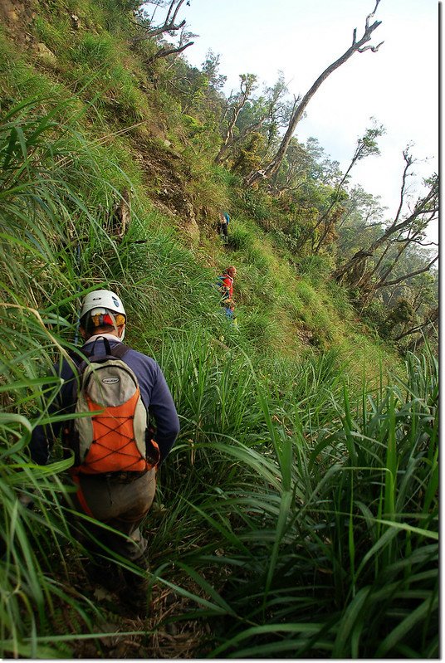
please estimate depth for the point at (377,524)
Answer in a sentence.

From the look of it, the point at (377,524) is 3.7 feet from the camera.

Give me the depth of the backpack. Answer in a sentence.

The scene depth at the backpack is 4.5 feet.

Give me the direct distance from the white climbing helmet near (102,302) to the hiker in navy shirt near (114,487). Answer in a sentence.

In the real scene, the white climbing helmet near (102,302) and the hiker in navy shirt near (114,487) are separated by 2.6 feet, point to point.

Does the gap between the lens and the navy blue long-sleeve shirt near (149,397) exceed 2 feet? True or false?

True

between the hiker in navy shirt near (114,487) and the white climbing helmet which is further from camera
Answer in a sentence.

In this photo, of the hiker in navy shirt near (114,487) and the white climbing helmet, the more distant one is the white climbing helmet.

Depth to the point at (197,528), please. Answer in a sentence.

The scene depth at the point at (197,528) is 5.8 feet.

